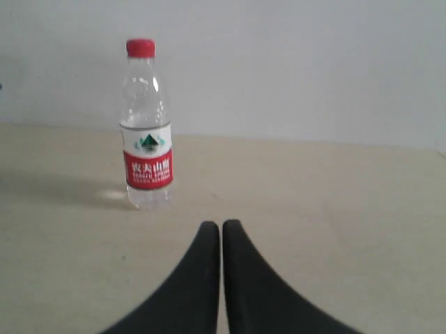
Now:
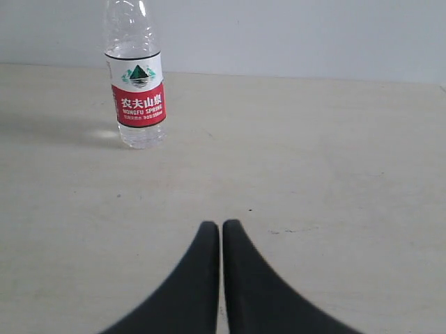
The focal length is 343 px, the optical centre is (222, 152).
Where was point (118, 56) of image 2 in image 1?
[132, 125]
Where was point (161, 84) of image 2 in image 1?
[170, 150]
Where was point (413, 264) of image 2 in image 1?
out of view
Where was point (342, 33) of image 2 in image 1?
[339, 103]
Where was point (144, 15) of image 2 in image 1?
[157, 91]
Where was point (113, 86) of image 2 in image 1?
[125, 153]
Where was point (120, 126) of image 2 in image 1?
[128, 187]
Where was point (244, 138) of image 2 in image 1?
[246, 201]
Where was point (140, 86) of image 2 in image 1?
[150, 153]
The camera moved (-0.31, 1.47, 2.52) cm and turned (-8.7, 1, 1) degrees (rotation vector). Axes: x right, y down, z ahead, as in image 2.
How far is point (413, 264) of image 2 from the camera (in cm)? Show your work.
In image 1: out of view, so can't triangulate
Estimated depth ≈ 32.1 cm
